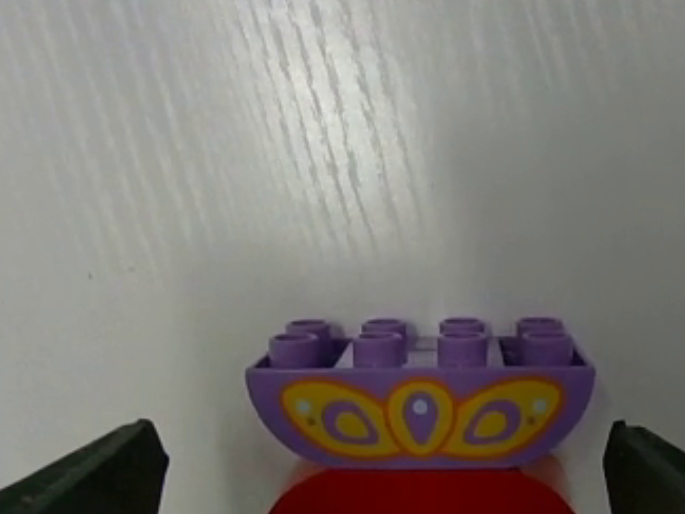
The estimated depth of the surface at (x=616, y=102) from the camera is 16.6 centimeters.
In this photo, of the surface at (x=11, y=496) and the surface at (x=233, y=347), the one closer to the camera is the surface at (x=11, y=496).
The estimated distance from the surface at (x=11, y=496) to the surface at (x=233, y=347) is 7.6 centimeters.
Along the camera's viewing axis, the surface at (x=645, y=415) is 17.1 centimeters out.
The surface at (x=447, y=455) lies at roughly 15.6 centimeters from the camera.
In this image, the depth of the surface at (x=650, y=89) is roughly 16.5 centimeters.
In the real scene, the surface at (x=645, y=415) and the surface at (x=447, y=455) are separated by 4.7 centimeters, point to point.
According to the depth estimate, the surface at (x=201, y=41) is 17.8 centimeters from the camera.
